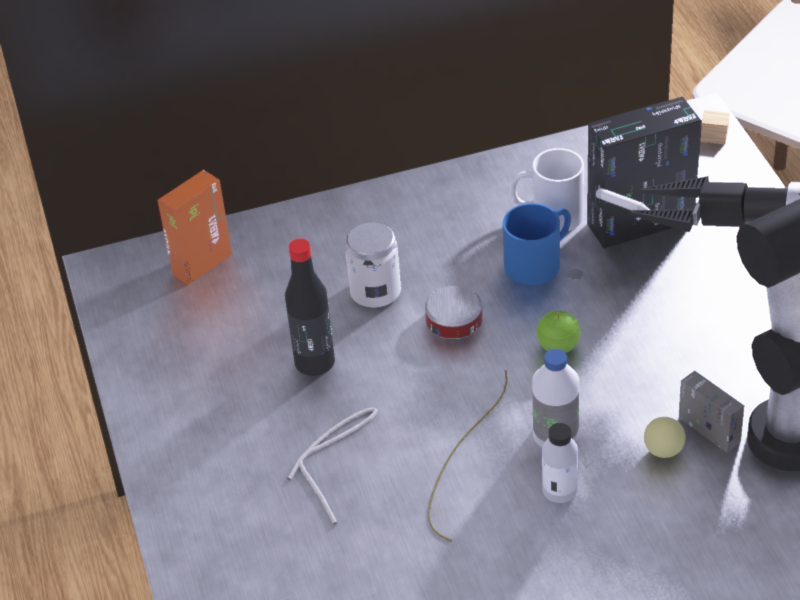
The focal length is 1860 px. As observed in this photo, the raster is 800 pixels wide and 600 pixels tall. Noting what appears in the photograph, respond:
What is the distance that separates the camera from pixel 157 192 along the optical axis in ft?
10.462

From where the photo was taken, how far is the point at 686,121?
2.763 metres

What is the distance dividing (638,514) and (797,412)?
252mm

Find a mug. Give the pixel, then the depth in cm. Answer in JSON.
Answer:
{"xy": [533, 242], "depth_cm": 276.5}

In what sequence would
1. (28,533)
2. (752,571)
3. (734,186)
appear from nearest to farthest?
(752,571) < (734,186) < (28,533)

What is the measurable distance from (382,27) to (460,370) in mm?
689

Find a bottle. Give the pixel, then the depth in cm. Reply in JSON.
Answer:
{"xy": [555, 396], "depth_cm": 251.1}

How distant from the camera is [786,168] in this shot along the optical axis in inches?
167.22

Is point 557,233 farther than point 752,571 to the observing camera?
Yes

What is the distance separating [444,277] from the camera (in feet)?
9.349

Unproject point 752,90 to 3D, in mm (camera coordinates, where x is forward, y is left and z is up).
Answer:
(3726, -705, 419)

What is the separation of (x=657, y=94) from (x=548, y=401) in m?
1.040

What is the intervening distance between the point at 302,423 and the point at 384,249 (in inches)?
11.34

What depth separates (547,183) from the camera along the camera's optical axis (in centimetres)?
284.2

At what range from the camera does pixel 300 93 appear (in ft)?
10.300

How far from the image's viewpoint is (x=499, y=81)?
3.253 m

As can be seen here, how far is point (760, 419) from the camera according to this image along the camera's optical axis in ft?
8.399

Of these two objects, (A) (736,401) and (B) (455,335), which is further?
(B) (455,335)

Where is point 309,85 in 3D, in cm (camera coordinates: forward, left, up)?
(313.4, 15.2, 36.1)
